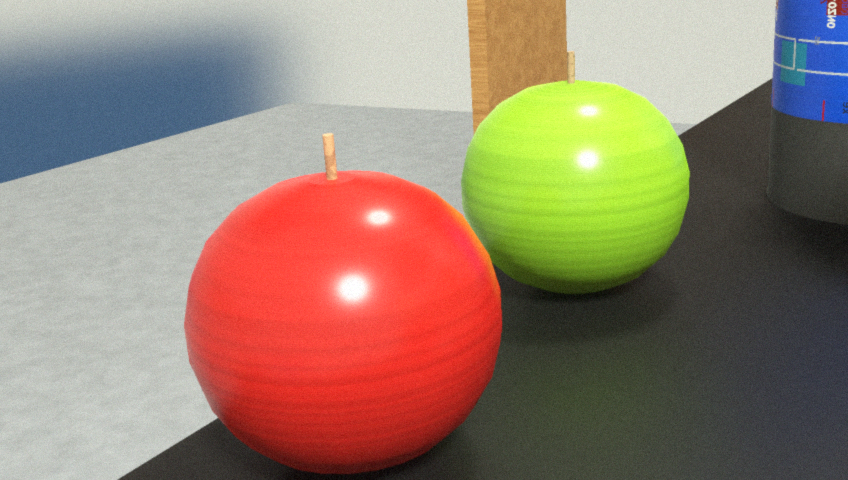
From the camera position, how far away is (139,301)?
293.5 cm

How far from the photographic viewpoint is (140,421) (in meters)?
2.199

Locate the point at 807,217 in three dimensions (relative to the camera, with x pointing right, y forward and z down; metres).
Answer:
(0.155, 0.395, -0.009)

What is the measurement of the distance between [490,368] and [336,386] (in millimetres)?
42

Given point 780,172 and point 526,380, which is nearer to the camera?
point 526,380

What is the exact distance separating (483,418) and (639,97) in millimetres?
125

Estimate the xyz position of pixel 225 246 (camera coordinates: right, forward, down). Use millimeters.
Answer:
(-43, 212, 1)

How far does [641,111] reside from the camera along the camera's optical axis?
0.307 metres

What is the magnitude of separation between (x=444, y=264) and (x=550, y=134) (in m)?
0.104

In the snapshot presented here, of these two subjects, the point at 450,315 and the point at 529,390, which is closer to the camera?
the point at 450,315

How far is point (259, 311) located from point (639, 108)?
6.22 inches

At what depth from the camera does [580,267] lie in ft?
1.001

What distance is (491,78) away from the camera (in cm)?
187.6

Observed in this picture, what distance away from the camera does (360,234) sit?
0.203 meters

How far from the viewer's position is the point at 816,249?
0.359 metres

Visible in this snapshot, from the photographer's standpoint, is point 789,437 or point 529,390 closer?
point 789,437

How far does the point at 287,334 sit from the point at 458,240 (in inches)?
1.72

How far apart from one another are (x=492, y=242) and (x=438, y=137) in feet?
15.132

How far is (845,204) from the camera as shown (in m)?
0.381

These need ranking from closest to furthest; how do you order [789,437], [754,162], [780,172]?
[789,437], [780,172], [754,162]

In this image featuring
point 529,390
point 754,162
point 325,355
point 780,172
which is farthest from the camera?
point 754,162

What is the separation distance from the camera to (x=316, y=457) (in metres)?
0.210

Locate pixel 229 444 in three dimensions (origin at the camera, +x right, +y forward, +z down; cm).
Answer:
(-4.9, 24.9, 5.2)
